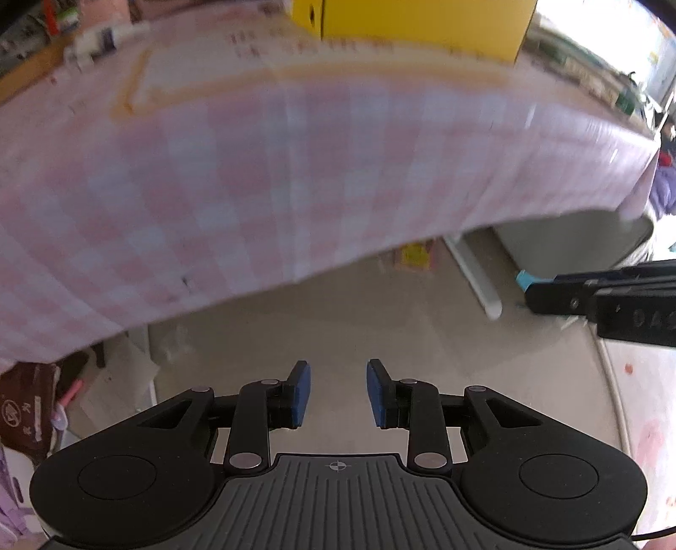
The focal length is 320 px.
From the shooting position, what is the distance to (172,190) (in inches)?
6.06

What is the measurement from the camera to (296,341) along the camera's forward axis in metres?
0.89

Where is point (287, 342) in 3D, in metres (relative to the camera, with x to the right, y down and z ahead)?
(-0.148, 0.144, 0.882)

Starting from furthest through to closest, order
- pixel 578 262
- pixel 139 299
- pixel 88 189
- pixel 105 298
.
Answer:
pixel 578 262
pixel 139 299
pixel 105 298
pixel 88 189

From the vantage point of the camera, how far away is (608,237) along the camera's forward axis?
554 mm

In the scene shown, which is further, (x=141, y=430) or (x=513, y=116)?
(x=513, y=116)

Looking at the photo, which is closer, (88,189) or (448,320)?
(88,189)

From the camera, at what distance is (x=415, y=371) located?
0.87 m

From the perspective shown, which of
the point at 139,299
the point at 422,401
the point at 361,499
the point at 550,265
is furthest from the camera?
the point at 550,265

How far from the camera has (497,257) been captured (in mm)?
1093

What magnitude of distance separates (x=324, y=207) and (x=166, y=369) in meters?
0.81

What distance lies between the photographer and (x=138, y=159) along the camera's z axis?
132mm

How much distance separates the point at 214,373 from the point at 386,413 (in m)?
0.82

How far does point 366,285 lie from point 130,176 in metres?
0.89

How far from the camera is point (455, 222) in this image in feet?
1.05

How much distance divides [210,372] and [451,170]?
800 millimetres

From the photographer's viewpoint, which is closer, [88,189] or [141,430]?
[141,430]

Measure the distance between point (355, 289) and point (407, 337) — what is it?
0.22 metres

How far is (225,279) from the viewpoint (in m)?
0.25

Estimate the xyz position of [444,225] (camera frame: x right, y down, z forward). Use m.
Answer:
(0.111, -0.070, 0.315)

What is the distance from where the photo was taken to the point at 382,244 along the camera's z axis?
0.988ft

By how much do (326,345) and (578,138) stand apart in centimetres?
78.1

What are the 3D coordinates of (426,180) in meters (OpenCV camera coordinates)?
(0.071, -0.090, 0.239)
